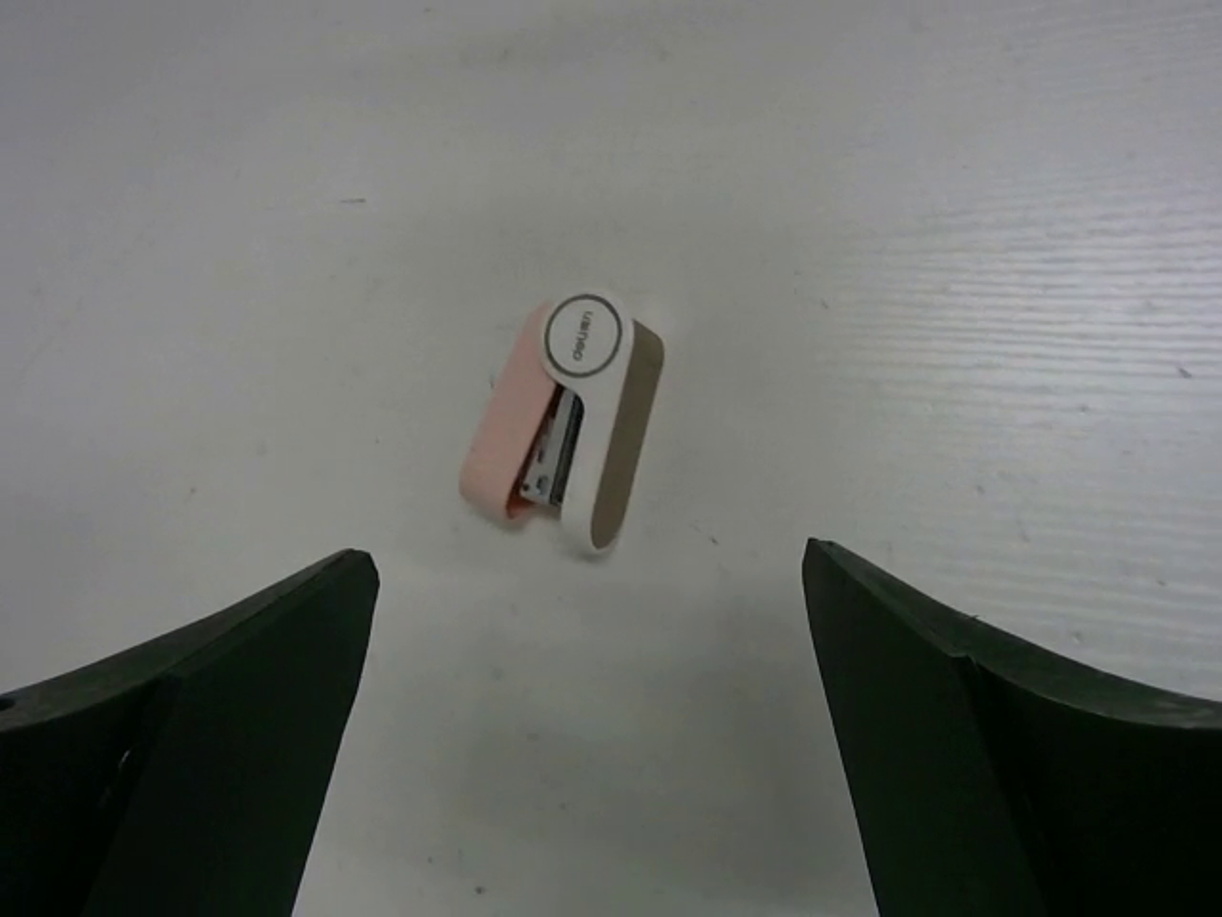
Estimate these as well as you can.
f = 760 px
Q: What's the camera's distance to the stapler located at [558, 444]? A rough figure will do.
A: 20 cm
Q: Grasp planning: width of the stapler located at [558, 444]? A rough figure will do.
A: 4 cm
